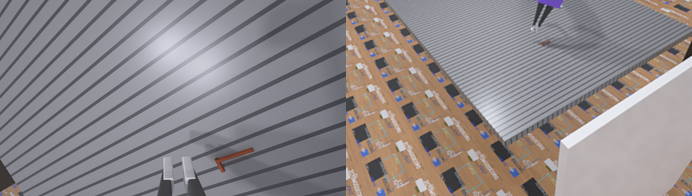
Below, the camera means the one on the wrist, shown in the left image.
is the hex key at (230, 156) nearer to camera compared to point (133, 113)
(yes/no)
Yes
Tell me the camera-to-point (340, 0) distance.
140 mm
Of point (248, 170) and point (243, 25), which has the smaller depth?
Point (243, 25)
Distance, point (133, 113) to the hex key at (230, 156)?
118 mm
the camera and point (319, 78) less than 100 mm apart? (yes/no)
No
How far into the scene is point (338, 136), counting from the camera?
160 mm
